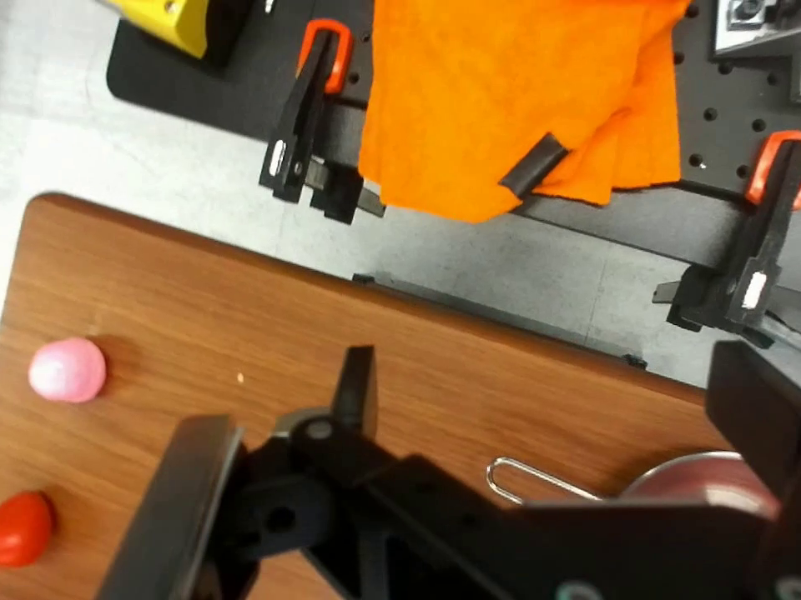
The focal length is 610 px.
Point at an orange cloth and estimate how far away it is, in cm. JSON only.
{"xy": [522, 69], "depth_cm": 32.3}
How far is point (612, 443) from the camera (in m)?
0.355
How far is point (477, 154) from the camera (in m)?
0.341
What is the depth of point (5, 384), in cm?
43.9
